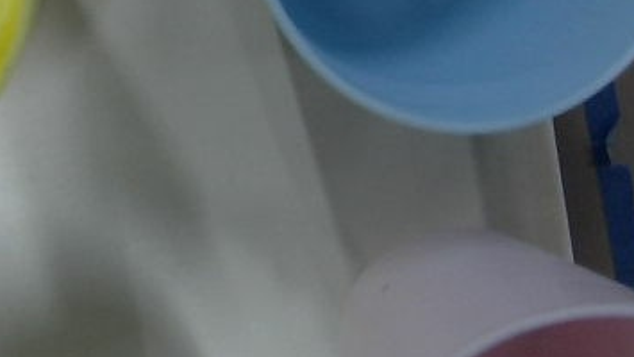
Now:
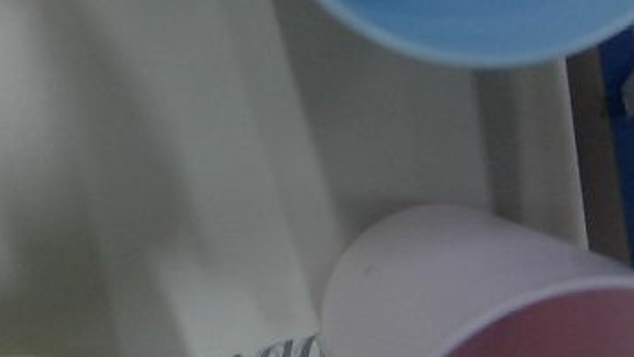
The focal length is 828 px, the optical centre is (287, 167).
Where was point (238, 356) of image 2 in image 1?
out of view
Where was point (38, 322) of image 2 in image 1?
[77, 354]
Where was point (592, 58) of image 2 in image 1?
[577, 114]
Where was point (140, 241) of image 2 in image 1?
[169, 280]
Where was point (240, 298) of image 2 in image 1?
[259, 332]
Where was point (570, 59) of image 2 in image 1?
[557, 118]
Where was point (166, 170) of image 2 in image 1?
[193, 216]
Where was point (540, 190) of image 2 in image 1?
[533, 232]
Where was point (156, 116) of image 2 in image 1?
[184, 168]
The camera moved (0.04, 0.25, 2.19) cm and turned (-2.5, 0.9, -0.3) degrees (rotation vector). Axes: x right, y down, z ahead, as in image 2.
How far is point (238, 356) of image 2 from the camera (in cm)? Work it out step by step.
Same point in image 1: out of view, so can't triangulate
Depth by eye ≈ 21.3 cm
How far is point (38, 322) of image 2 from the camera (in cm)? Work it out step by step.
Same point in image 1: (77, 354)
Lens distortion: small
With the camera's turn undone = (77, 354) rotated by (2.5, -0.9, 0.3) degrees = (64, 316)
Parallax in x = 64 - 38 = 26 px
Pixels from centre = 64 - 287 = -223 px
Depth = (focal length · move right - pixels from centre · move ahead) / parallax = (828 · 0.04 - (-223) · 2.19) / 26 = (33.12 - (-488.37)) / 26 = 521.49 / 26 = 20.1 cm
